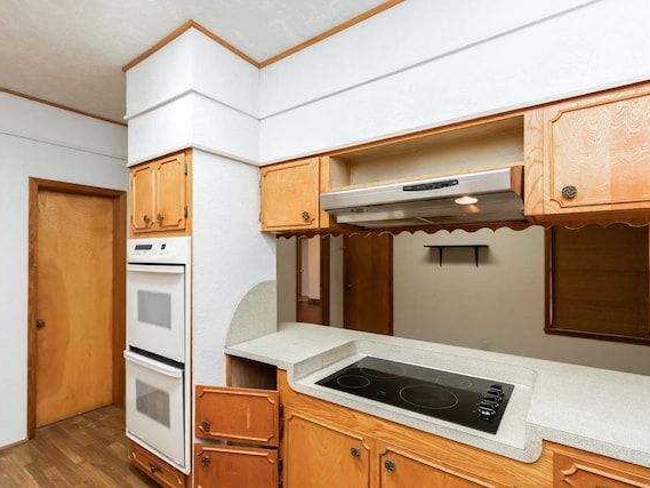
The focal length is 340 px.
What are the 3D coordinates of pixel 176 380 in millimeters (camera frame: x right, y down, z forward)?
(-782, 716, 1775)

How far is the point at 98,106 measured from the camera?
2681mm

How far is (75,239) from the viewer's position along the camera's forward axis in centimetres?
283

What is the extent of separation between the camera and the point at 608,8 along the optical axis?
3.85 feet

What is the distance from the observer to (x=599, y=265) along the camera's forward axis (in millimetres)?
3120

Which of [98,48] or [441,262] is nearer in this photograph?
[98,48]

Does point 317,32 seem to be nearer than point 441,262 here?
Yes

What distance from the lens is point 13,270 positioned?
2.43 meters

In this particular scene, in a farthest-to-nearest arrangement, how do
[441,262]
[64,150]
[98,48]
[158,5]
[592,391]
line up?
[441,262] > [64,150] > [98,48] > [158,5] > [592,391]

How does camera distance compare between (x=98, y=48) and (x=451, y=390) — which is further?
(x=98, y=48)

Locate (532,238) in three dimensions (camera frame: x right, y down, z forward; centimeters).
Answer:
(212, -6, 346)

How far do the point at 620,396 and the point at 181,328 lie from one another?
1.94 metres

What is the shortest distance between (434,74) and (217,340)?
1.72 metres

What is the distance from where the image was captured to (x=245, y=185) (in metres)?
2.02

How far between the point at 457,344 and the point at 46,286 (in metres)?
3.97

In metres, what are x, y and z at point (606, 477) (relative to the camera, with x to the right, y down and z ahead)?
(0.80, 0.66, 0.97)

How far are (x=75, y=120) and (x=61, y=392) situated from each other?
7.32 feet

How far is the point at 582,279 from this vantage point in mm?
3198

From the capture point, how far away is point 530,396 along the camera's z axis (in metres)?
1.45

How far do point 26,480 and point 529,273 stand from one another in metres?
4.30

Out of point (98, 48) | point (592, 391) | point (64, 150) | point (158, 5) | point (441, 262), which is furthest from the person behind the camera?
point (441, 262)

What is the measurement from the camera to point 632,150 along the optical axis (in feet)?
3.72

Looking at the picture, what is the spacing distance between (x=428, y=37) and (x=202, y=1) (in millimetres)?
1058
